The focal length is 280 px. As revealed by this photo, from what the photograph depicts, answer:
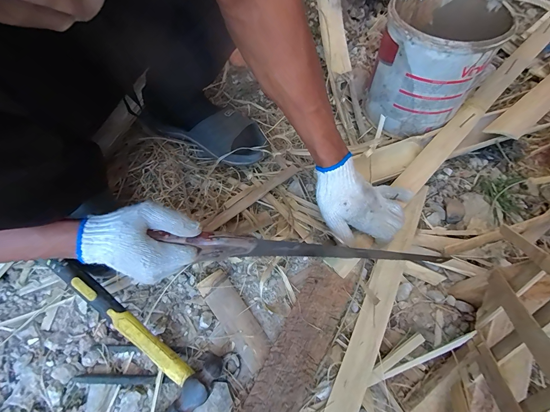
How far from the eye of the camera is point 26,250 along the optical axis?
309 millimetres

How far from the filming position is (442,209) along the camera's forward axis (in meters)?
0.48

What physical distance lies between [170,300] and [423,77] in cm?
51.9

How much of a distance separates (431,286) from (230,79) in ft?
1.80

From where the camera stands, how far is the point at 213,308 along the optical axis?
415mm

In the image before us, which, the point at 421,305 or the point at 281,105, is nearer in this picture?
the point at 281,105

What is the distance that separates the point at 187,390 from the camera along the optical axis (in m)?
0.35

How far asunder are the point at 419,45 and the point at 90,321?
0.62 m

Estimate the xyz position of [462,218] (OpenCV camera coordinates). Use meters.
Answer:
(0.315, 0.021, 0.465)

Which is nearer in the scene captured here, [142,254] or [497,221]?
[142,254]

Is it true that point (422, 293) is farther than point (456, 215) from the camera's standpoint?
No

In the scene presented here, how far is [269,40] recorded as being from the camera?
0.27 metres

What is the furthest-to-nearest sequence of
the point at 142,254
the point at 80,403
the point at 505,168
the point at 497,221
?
the point at 505,168, the point at 497,221, the point at 80,403, the point at 142,254

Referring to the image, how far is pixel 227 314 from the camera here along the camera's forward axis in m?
0.41

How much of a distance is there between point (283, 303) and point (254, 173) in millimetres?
223

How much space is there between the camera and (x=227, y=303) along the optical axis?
1.351 feet

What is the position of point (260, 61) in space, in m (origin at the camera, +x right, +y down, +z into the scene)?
(-0.016, -0.153, 0.293)

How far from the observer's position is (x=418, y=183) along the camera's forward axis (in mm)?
446

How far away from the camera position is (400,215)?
1.335 ft

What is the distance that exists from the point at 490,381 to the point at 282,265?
10.80 inches

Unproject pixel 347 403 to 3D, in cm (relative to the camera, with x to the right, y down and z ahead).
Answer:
(9.2, 25.2, 35.2)

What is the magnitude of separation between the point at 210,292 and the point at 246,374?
12.3cm

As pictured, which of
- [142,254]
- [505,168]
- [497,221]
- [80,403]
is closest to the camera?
[142,254]
